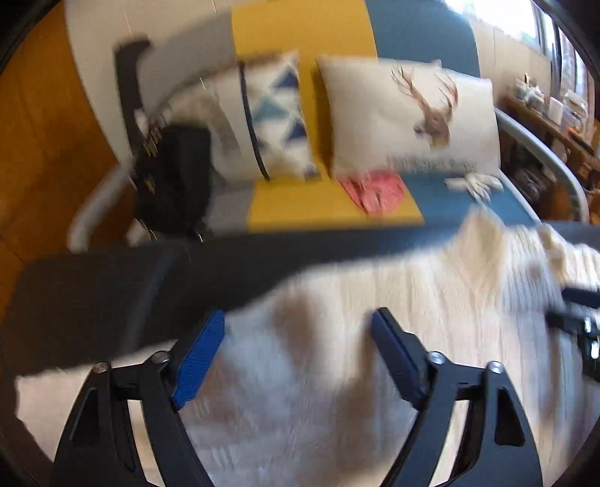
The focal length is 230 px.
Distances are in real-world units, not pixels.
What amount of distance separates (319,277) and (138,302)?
0.533ft

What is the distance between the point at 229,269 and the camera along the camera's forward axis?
0.17 m

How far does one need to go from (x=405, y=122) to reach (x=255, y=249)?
45.7cm

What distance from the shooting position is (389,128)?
0.43 metres

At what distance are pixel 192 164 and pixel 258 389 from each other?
0.47 meters

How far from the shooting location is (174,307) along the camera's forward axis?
15.6cm

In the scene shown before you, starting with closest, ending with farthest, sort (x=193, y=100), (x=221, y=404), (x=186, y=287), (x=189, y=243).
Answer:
(x=221, y=404)
(x=186, y=287)
(x=189, y=243)
(x=193, y=100)

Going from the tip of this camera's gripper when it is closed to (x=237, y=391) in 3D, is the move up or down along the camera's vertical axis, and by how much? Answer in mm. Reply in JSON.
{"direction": "down", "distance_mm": 37}

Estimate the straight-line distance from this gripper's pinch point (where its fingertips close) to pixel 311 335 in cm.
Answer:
2.2

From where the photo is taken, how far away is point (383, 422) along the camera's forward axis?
0.08m

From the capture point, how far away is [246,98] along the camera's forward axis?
0.42 metres

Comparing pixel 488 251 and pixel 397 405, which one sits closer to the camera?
pixel 397 405

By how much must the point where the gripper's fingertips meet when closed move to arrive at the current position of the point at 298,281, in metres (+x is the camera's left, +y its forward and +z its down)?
(-0.002, 0.001, -0.016)

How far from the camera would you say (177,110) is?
45.7 centimetres

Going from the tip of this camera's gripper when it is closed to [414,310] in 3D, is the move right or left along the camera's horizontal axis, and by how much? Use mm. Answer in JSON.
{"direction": "right", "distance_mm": 64}

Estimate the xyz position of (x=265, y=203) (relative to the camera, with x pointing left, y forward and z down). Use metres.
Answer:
(0.071, 0.522, -0.105)

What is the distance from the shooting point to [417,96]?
14.92 inches

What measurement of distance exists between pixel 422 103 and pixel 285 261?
0.50 m

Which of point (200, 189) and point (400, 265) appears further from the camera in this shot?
point (200, 189)

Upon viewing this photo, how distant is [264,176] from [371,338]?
0.51 meters

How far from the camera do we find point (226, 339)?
0.389 ft

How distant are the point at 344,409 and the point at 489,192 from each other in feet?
2.07

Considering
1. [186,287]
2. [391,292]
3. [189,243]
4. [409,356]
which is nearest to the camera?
[409,356]

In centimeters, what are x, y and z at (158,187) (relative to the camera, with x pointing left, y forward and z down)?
(32.7, 46.5, -14.8)

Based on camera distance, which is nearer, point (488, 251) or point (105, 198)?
point (488, 251)

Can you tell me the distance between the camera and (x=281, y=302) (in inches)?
4.94

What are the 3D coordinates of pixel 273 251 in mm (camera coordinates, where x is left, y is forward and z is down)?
(17, 173, 1)
